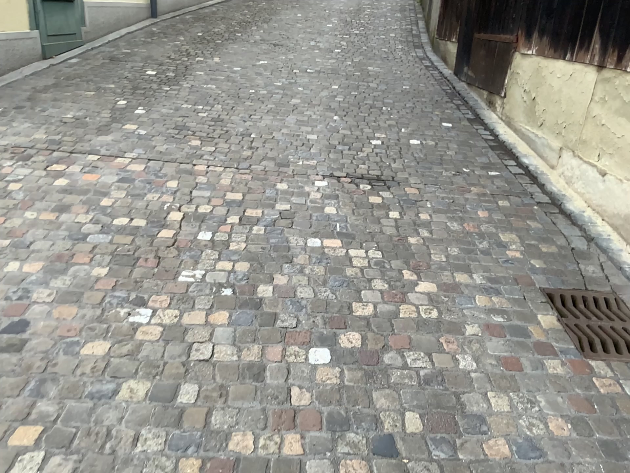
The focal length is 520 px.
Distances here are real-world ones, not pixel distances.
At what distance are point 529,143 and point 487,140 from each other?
357mm

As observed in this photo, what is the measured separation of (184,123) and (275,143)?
2.86 feet

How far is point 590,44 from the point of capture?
11.8ft

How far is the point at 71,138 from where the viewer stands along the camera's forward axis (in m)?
3.97

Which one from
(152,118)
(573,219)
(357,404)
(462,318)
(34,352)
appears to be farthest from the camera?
(152,118)

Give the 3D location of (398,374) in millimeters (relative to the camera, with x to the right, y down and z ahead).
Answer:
(343, 530, 2014)

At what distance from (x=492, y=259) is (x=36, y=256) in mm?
2346

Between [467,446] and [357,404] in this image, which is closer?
[467,446]

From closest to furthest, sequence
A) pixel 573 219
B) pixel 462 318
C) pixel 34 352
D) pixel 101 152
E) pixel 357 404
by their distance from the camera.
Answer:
1. pixel 357 404
2. pixel 34 352
3. pixel 462 318
4. pixel 573 219
5. pixel 101 152

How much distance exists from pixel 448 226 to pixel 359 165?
992 millimetres

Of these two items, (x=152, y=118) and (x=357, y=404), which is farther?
(x=152, y=118)

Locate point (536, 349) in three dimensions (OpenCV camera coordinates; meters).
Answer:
(0.95, 0.47, 2.19)

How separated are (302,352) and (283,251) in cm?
78

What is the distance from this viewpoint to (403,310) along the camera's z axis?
238 cm

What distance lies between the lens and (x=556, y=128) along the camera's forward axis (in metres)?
4.03

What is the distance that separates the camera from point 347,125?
4.61 m

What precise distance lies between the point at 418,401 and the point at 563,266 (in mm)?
1442

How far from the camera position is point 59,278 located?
241 cm

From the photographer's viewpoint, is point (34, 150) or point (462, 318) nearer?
point (462, 318)

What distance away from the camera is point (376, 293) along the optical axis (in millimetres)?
2480

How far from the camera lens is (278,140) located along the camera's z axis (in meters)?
4.15

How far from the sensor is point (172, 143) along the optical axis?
3961 mm

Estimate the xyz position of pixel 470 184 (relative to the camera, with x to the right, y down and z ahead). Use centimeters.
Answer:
(114, -37, 373)
